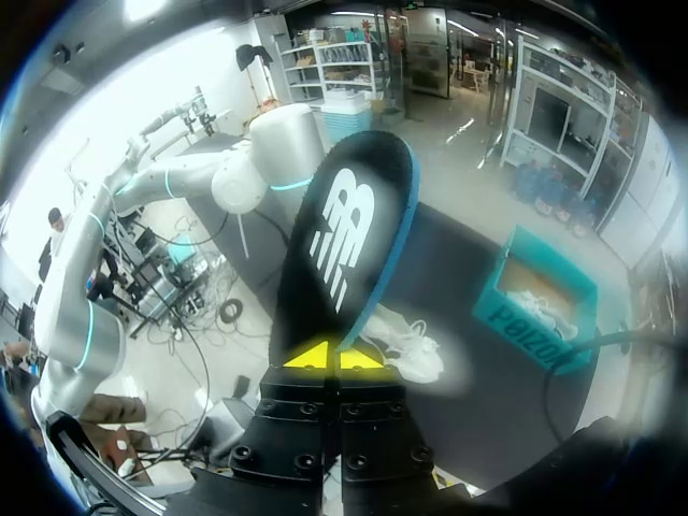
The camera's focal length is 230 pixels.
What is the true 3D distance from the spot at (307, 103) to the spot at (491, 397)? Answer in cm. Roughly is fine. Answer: It comes to 521 centimetres.
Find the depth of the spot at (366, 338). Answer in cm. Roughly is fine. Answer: Roughly 55 centimetres.
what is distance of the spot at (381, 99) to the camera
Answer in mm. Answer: The camera is 2827 millimetres from the spot at (381, 99).
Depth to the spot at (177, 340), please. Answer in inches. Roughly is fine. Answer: Its depth is about 58 inches.
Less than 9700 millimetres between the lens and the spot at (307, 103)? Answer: yep
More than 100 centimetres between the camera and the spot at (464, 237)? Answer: nope
